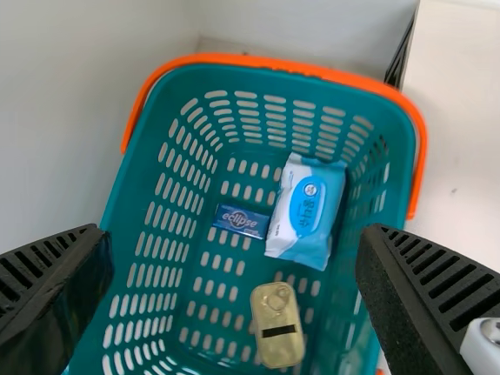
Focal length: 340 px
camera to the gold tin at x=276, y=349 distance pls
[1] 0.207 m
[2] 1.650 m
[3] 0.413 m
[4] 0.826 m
3

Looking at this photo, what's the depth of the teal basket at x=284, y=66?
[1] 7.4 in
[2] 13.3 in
2

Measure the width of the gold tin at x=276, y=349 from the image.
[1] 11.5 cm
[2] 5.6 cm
2

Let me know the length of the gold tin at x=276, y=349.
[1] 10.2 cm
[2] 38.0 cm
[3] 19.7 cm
1

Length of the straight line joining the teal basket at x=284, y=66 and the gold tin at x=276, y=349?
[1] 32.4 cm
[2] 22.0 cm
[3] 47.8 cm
1

